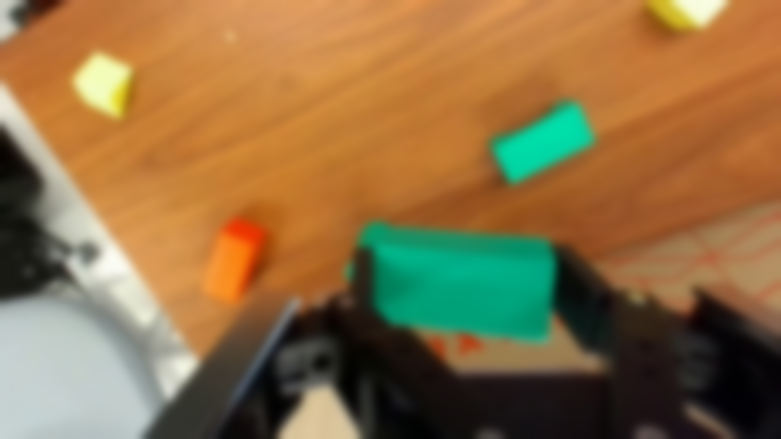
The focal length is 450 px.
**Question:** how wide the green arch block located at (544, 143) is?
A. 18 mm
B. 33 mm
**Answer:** B. 33 mm

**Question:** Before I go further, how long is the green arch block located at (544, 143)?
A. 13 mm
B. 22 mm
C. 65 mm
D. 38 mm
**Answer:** C. 65 mm

